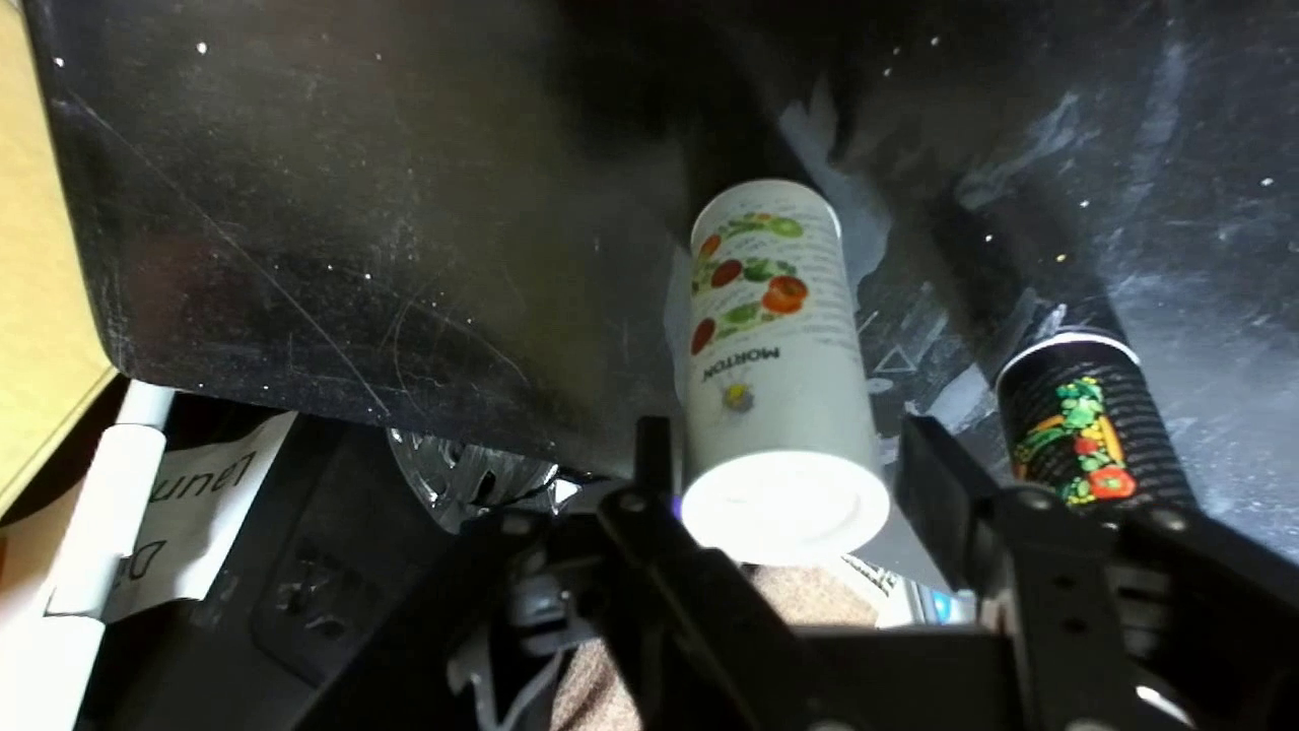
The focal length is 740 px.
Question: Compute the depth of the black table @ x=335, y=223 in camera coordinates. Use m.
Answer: Its depth is about 0.206m.

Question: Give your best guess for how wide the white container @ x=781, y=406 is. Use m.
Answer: I'd estimate 0.038m.

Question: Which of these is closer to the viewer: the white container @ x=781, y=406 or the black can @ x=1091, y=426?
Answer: The white container is the nearer one.

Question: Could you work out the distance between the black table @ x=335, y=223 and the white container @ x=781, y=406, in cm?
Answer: Around 13.6cm, point to point.

